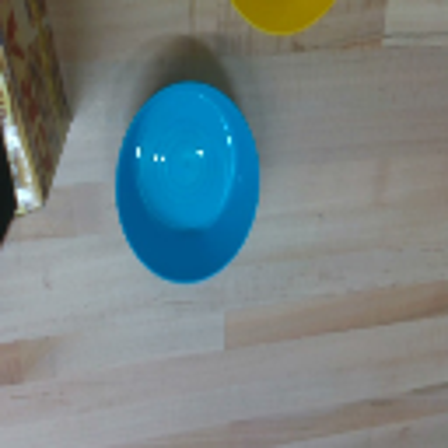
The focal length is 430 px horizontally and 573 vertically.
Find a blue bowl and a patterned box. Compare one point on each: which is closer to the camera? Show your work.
Blue bowl: pixel (187, 183), depth ≈ 40.7 cm
Patterned box: pixel (33, 96), depth ≈ 27.6 cm
Comparison: 27.6 < 40.7
Closer: patterned box
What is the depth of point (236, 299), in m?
0.455
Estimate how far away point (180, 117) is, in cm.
39.2
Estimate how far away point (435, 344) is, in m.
0.537
